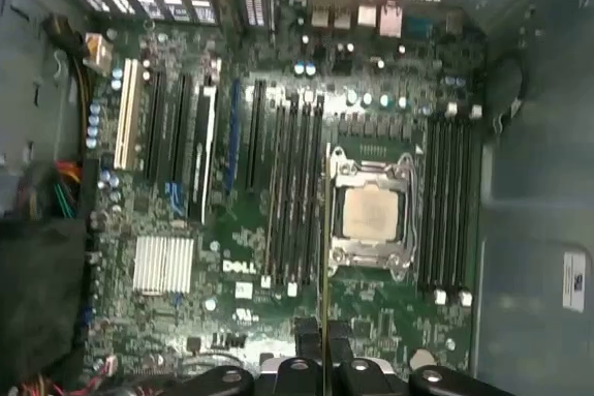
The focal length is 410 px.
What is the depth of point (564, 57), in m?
0.243
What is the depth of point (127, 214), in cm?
32.4
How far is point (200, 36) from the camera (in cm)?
33.5
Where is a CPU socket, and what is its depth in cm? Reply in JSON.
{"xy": [374, 193], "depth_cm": 32.5}
